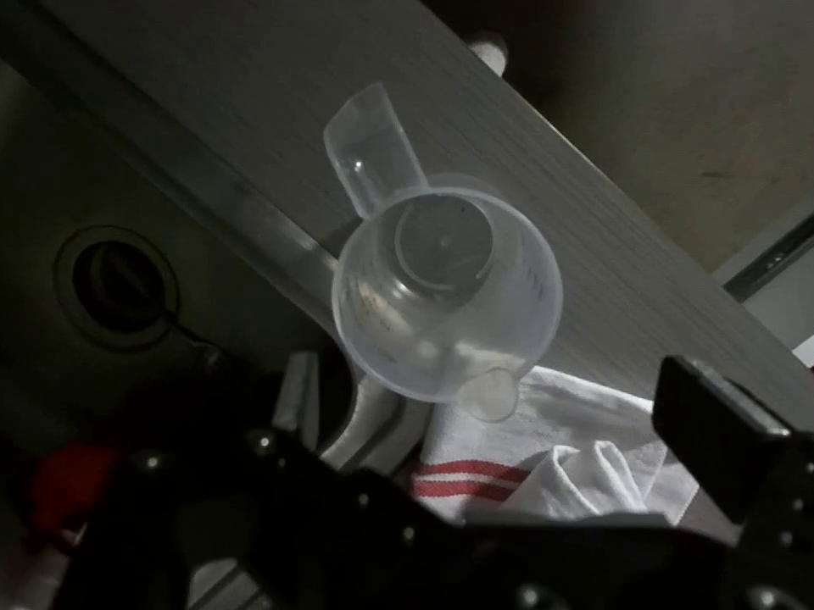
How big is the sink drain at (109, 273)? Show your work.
Actual size: about 11.3 cm
Endpoints: (87, 229), (145, 346)
Size in pixels = sqrt((145 - 87)^2 + (346 - 229)^2) = 131 px
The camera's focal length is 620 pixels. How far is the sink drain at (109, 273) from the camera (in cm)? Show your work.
Distance from the camera = focal length * actual size / size in pixels = 620 * 11.3 / 131 = 53.5 cm
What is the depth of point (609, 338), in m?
0.308
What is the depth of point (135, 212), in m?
0.524
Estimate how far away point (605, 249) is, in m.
0.294
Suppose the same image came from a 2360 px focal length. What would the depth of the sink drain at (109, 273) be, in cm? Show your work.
Distance from the camera = focal length * actual size / size in pixels = 2360 * 11.3 / 131 = 203.6 cm
